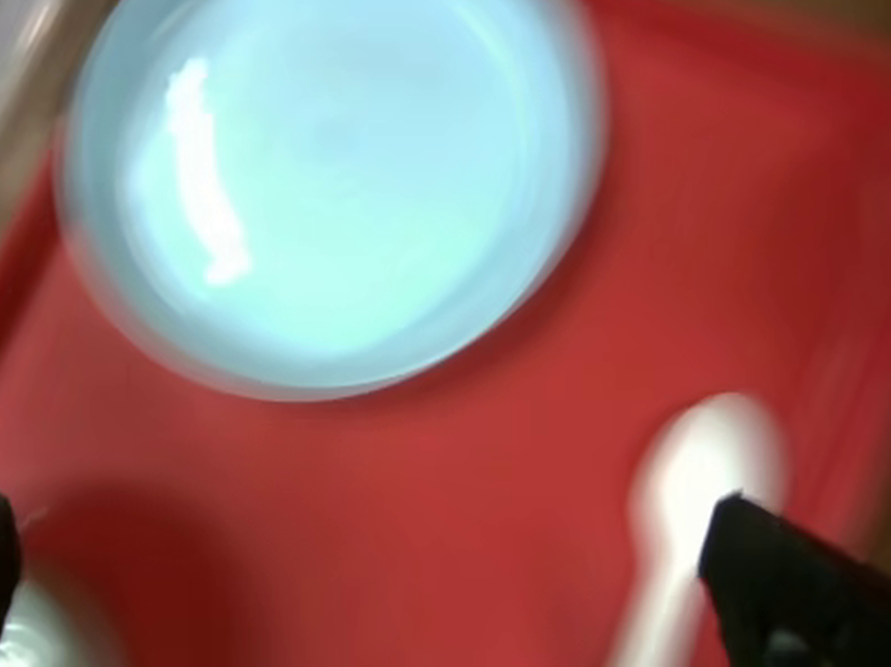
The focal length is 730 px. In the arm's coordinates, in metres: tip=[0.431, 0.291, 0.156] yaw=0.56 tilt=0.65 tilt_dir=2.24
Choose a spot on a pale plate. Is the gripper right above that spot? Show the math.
Pale plate: pixel (324, 132)
Spot straight below the gripper: (400, 461)
Offset right in the picture ≈ -0.027 m
Offset up in the picture ≈ 0.120 m
Picture right, in the arm's axes = (cos(yaw), sin(yaw)) = (cos(0.56), sin(0.56)) = (0.847, 0.531)
Picture up, in the arm's axes = (-sin(yaw), cos(yaw)) = (-0.531, 0.847)
Move = offset right × picture right + offset up × picture up = -0.027 × (0.847, 0.531) + 0.120 × (-0.531, 0.847) = (-0.087, 0.087) m
New position = tip + move = (0.431, 0.291) + (-0.087, 0.087) = (0.344, 0.378) m
Length of the move = √((-0.087)² + 0.087²) = 0.123 m
Lined up (within 0.02 m)? 0.123 ≥ 0.02, so no
